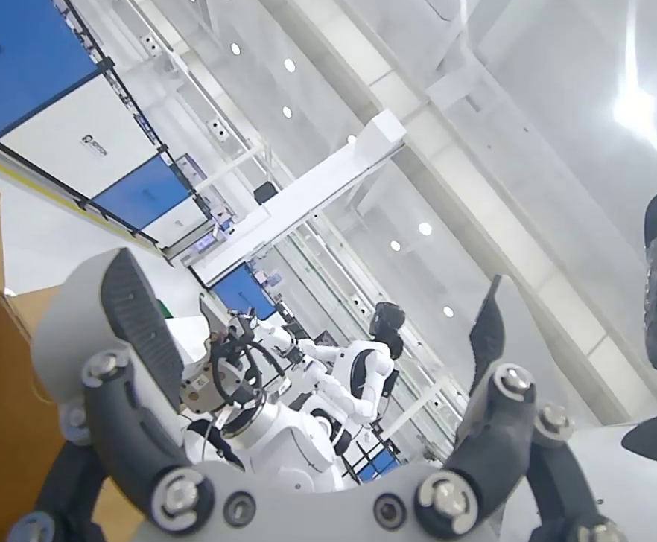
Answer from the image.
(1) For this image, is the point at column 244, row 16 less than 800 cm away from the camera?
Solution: Yes
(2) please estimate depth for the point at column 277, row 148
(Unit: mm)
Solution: 6300 mm from the camera.
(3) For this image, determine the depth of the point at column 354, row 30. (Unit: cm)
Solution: Depth: 444.2 cm.
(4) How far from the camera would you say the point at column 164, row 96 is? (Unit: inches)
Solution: Around 226.6 in.
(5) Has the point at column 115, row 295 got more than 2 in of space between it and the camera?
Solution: Yes
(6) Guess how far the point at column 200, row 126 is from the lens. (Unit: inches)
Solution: It's roughly 236.3 in from the lens.
